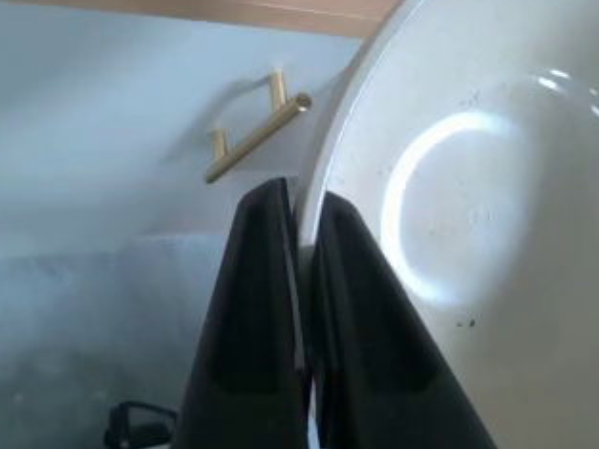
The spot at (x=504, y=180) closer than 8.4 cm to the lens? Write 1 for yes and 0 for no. 0
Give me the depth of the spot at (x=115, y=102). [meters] 0.299 m.
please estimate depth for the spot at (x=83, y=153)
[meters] 0.382 m.
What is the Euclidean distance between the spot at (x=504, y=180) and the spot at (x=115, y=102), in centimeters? 20.5 cm.
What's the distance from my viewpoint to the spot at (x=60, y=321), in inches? 34.2 in.
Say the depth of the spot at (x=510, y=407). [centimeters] 15.3 cm.
